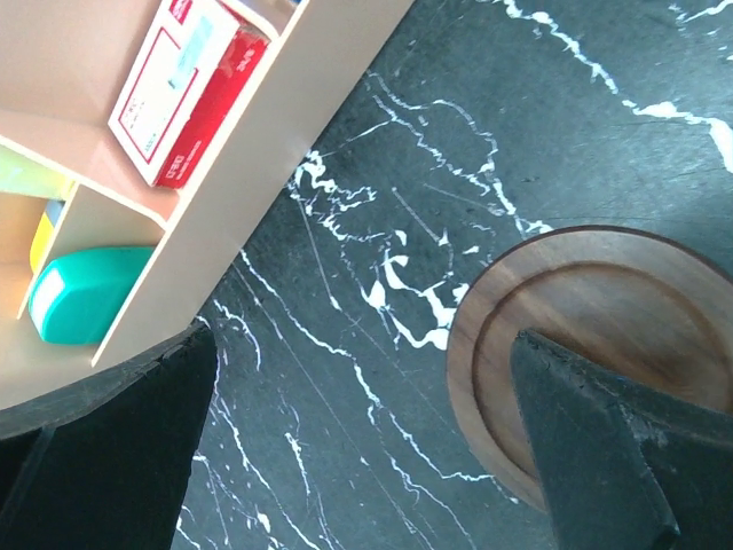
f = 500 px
how far away is the spot at pixel [600, 196] from the camera in this shot
(Unit: m)
Answer:
Somewhere near 0.142m.
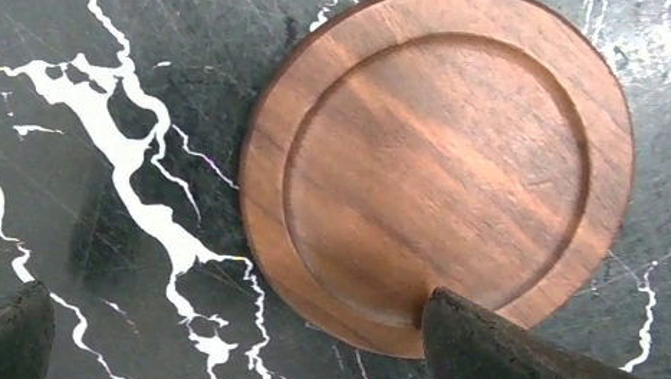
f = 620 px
how far away is the spot at pixel [292, 118] from the camera in this shot
(Unit: m)
Answer:
Somewhere near 0.139m.
